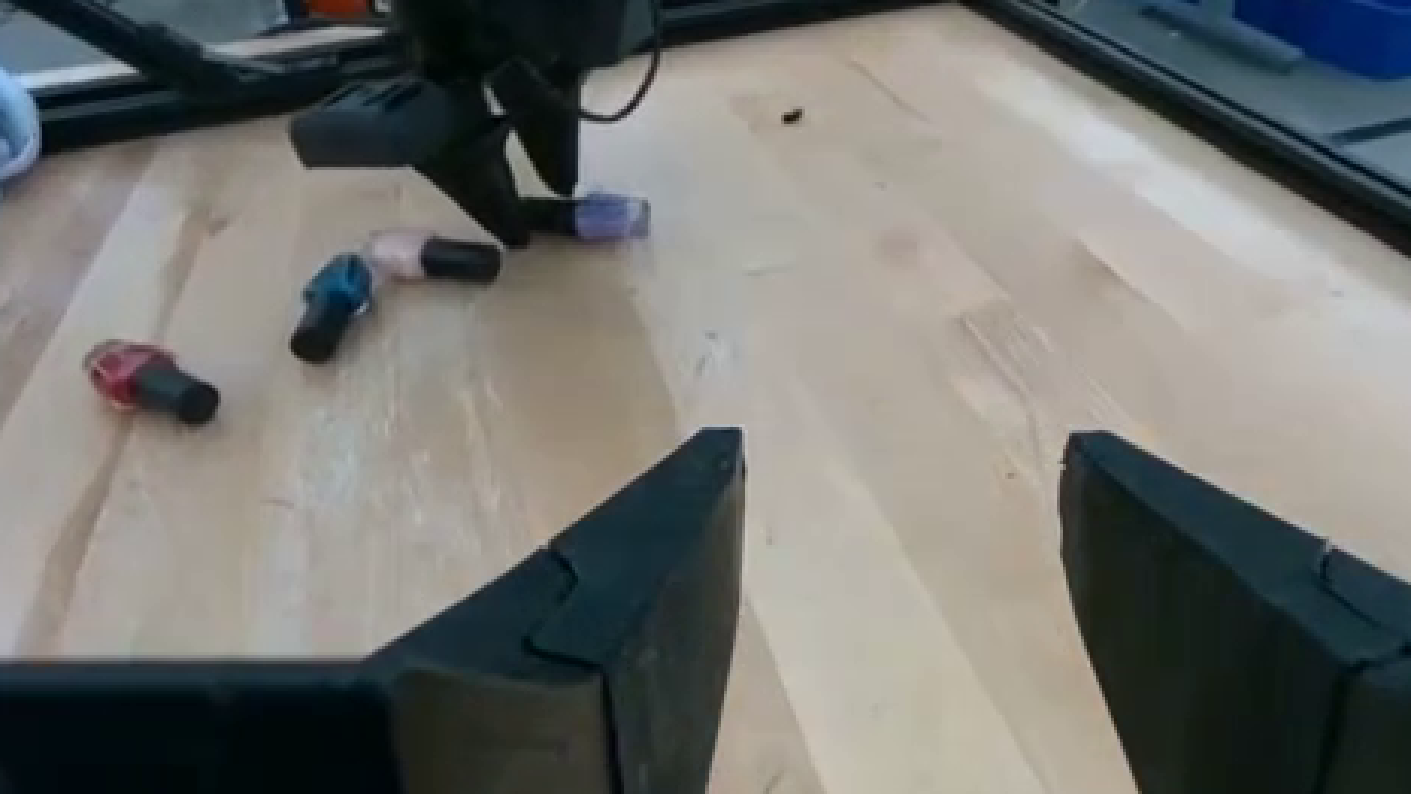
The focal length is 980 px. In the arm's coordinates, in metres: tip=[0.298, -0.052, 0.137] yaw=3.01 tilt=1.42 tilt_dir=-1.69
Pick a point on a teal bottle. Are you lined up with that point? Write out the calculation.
Teal bottle: pixel (331, 304)
Spot straight below the gripper: below the picture
Gap right in the picture: about -0.208 m
Gap up in the picture: about 0.252 m
Picture right, in the arm's axes = (cos(yaw), sin(yaw)) = (cos(3.01), sin(3.01)) = (-0.991, 0.131)
Picture up, in the arm's axes = (-sin(yaw), cos(yaw)) = (-0.131, -0.991)
Move = gap right * picture right + gap up * picture up = -0.208 * (-0.991, 0.131) + 0.252 * (-0.131, -0.991) = (0.173, -0.277) m
Target = tip + move = (0.298, -0.052) + (0.173, -0.277) = (0.471, -0.329) m
Length of the move = sqrt(0.173^2 + (-0.277)^2) = 0.327 m
Lined up (within 0.02 m)? 0.327 >= 0.02, so no
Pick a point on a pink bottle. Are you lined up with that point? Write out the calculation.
Pink bottle: pixel (422, 259)
Spot straight below the gripper: below the picture
Gap right in the picture: about -0.183 m
Gap up in the picture: about 0.288 m
Picture right, in the arm's axes = (cos(yaw), sin(yaw)) = (cos(3.01), sin(3.01)) = (-0.991, 0.131)
Picture up, in the arm's axes = (-sin(yaw), cos(yaw)) = (-0.131, -0.991)
Move = gap right * picture right + gap up * picture up = -0.183 * (-0.991, 0.131) + 0.288 * (-0.131, -0.991) = (0.144, -0.309) m
Target = tip + move = (0.298, -0.052) + (0.144, -0.309) = (0.442, -0.361) m
Length of the move = sqrt(0.144^2 + (-0.309)^2) = 0.341 m
Lined up (within 0.02 m)? 0.341 >= 0.02, so no
